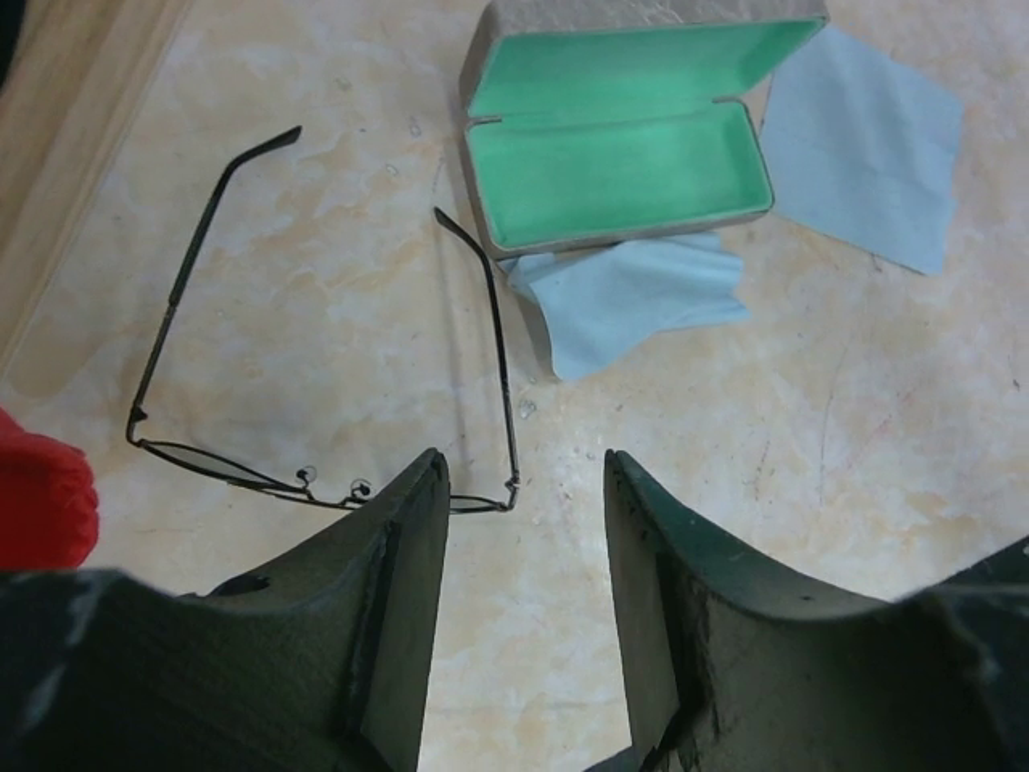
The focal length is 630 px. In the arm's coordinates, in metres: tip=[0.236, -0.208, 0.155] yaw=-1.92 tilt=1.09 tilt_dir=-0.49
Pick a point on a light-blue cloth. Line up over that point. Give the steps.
Light-blue cloth: pixel (862, 132)
Going straight down, the gripper lands at: (448, 491)
Offset right in the image ≈ 0.247 m
Offset up in the image ≈ 0.217 m
Image right, in the arm's axes = (cos(yaw), sin(yaw)) = (cos(-1.92), sin(-1.92)) = (-0.342, -0.940)
Image up, in the arm's axes = (-sin(yaw), cos(yaw)) = (0.940, -0.342)
Move = offset right × image right + offset up × image up = 0.247 × (-0.342, -0.940) + 0.217 × (0.940, -0.342) = (0.120, -0.306) m
Goal = tip + move = (0.236, -0.208) + (0.120, -0.306) = (0.356, -0.514) m
Length of the move = √(0.120² + (-0.306)²) = 0.329 m
Lined up to begin with (within 0.02 m)? 0.329 ≥ 0.02, so no
